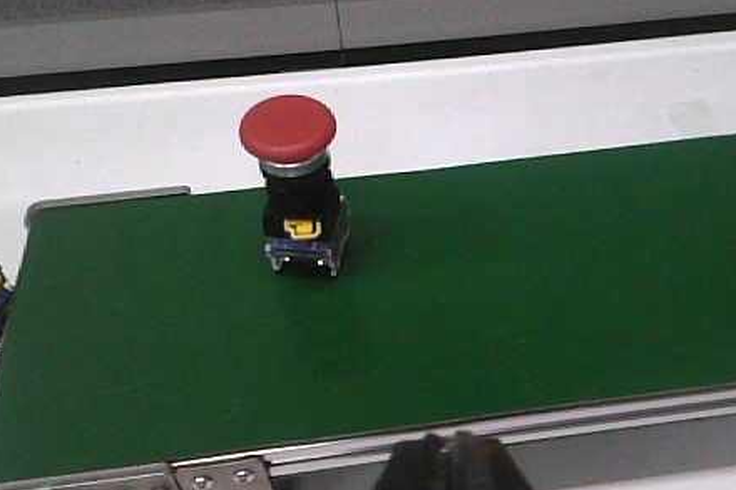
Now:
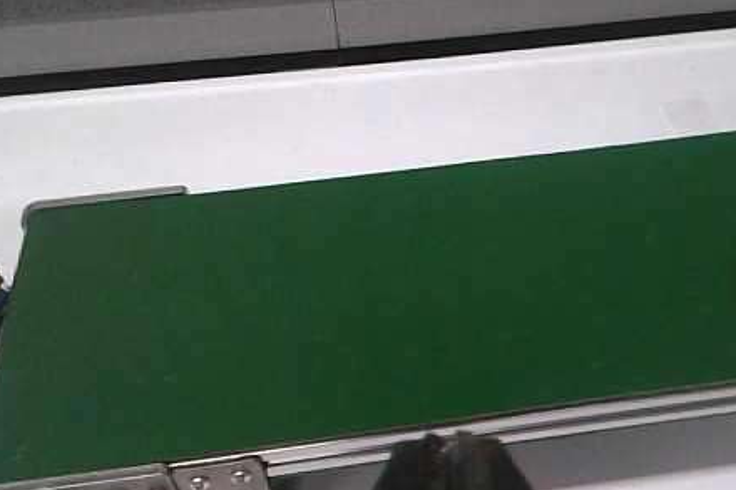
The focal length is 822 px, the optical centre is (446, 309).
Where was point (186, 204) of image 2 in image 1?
[189, 205]
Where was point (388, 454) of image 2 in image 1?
[389, 454]
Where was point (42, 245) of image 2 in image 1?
[45, 244]
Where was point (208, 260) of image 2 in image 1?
[210, 260]
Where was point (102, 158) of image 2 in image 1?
[105, 158]
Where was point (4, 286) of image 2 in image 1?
[7, 286]
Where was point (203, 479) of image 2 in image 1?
[205, 478]
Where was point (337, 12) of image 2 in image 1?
[340, 13]
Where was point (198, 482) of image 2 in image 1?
[200, 481]
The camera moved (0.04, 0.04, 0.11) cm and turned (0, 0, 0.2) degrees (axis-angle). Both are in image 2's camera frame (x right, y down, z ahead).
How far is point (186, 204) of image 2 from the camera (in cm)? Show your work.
Same point in image 1: (189, 205)
Lens distortion: small
Without the rotation = (189, 205) rotated by (0, 0, -0.2) degrees = (189, 206)
Shift in x = 189 - 186 = 3 px, too small to triangulate
Depth by eye ≈ 40.2 cm
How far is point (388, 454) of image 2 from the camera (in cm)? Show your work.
Same point in image 1: (389, 454)
Lens distortion: small
Without the rotation = (389, 454) rotated by (0, 0, -0.2) degrees = (390, 454)
Shift in x = 390 - 388 = 2 px, too small to triangulate
Depth by eye ≈ 32.9 cm
